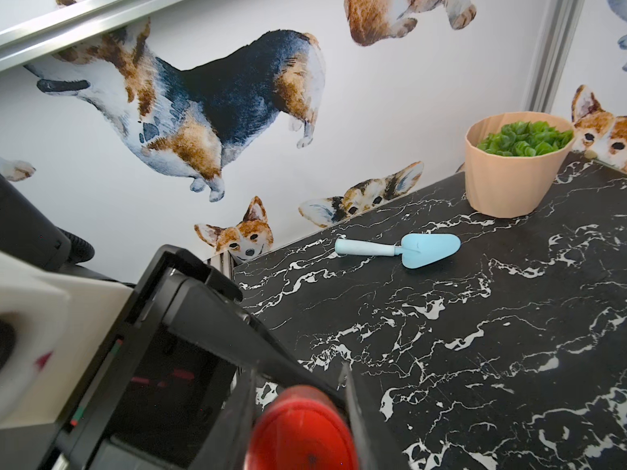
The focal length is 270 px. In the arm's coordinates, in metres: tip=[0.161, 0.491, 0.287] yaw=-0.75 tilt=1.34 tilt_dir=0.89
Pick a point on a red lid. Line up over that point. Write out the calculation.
Red lid: pixel (301, 435)
Where the gripper would land: below the image
Error right in the image ≈ -0.001 m
Error up in the image ≈ -0.016 m (measured parallel to the ground, though from here the point appears above the landing spot)
Image right, in the arm's axes = (cos(yaw), sin(yaw)) = (cos(-0.75), sin(-0.75)) = (0.732, -0.682)
Image up, in the arm's axes = (-sin(yaw), cos(yaw)) = (0.682, 0.732)
Move = error right × image right + error up × image up = -0.001 × (0.732, -0.682) + (-0.016) × (0.682, 0.732) = (-0.012, -0.011) m
Goal = tip + move = (0.161, 0.491) + (-0.012, -0.011) = (0.149, 0.480) m
Distance to move = √((-0.012)² + (-0.011)²) = 0.016 m
Lined up before the move (within 0.02 m)? 0.016 < 0.02, so yes
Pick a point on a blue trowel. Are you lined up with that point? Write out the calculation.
Blue trowel: pixel (423, 249)
Where the gripper would land: below the image
Error right in the image ≈ 0.130 m
Error up in the image ≈ 0.281 m
Image right, in the arm's axes = (cos(yaw), sin(yaw)) = (cos(-0.75), sin(-0.75)) = (0.732, -0.682)
Image up, in the arm's axes = (-sin(yaw), cos(yaw)) = (0.682, 0.732)
Move = error right × image right + error up × image up = 0.130 × (0.732, -0.682) + 0.281 × (0.682, 0.732) = (0.287, 0.117) m
Goal = tip + move = (0.161, 0.491) + (0.287, 0.117) = (0.448, 0.608) m
Distance to move = √(0.287² + 0.117²) = 0.310 m
Lined up (within 0.02 m)? 0.310 ≥ 0.02, so no
